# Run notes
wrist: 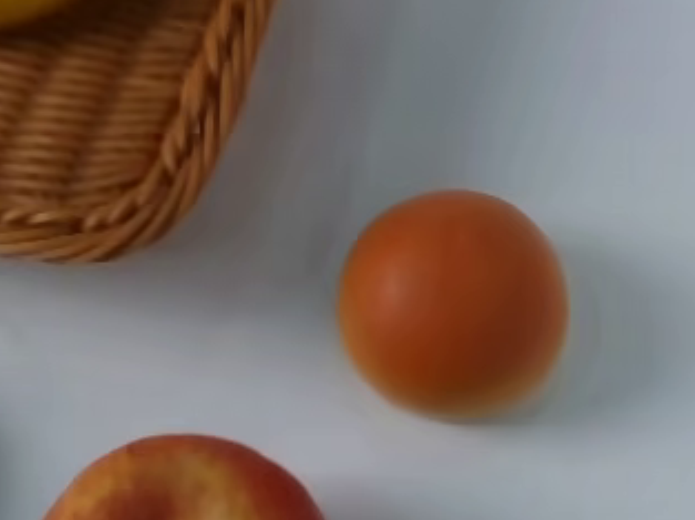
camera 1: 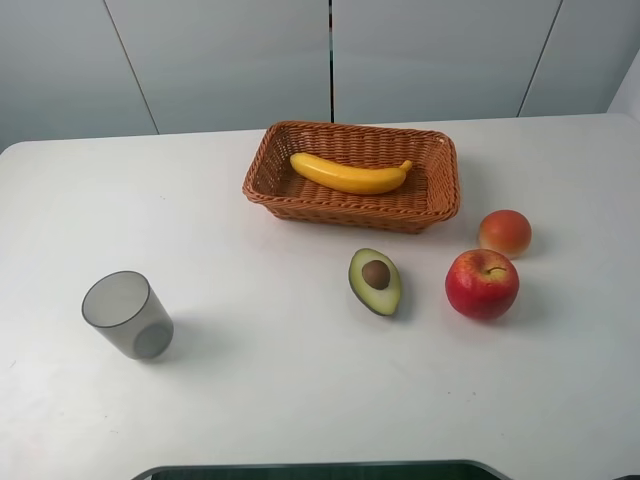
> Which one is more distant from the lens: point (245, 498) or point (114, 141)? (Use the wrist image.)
point (114, 141)
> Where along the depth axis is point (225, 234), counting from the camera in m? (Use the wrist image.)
around 0.433 m
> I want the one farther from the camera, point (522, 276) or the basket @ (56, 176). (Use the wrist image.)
the basket @ (56, 176)
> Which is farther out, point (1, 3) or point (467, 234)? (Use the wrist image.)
point (1, 3)
